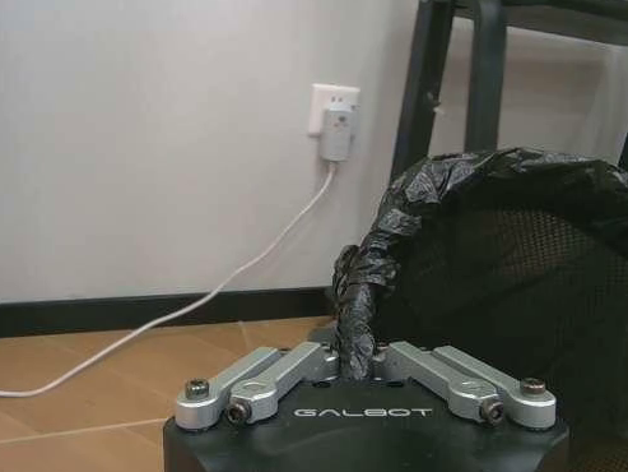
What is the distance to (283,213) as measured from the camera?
2.928 ft

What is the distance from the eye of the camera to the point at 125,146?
0.77 meters

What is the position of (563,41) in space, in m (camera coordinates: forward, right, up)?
(0.941, 0.480, 0.374)

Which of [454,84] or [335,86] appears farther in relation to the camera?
[454,84]

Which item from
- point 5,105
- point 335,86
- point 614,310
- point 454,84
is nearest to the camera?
point 614,310

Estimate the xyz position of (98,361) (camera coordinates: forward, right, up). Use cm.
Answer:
(78.3, -33.3, -19.4)

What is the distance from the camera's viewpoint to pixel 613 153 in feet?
3.58

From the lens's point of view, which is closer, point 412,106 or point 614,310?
point 614,310

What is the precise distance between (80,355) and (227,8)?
57.9cm

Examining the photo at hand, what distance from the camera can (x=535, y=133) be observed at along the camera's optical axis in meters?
1.00

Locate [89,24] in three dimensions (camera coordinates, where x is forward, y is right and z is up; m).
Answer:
(0.691, -0.313, 0.295)

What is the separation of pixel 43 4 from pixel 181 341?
0.54m

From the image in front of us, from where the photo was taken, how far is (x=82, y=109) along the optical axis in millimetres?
729

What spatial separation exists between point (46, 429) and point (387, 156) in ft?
2.21

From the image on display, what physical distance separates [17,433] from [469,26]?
0.92m

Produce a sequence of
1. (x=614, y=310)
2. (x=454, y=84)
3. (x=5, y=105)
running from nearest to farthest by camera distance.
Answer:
(x=614, y=310) < (x=5, y=105) < (x=454, y=84)

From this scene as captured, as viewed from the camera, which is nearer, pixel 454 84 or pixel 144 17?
pixel 144 17

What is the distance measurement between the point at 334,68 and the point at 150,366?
0.56 meters

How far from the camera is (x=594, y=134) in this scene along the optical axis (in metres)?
1.05

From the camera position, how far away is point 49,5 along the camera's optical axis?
66.7cm

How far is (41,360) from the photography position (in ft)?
2.53

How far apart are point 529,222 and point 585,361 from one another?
0.261ft

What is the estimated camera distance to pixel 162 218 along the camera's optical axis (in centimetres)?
82.8
